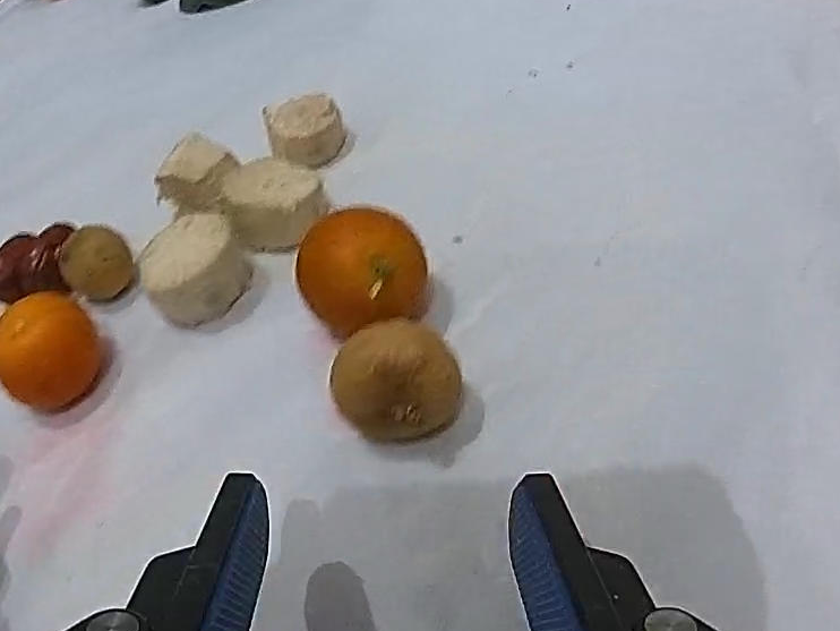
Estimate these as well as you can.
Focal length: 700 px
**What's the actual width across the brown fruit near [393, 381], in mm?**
About 29 millimetres across.

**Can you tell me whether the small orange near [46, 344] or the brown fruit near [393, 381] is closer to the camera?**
The nearer one is the brown fruit.

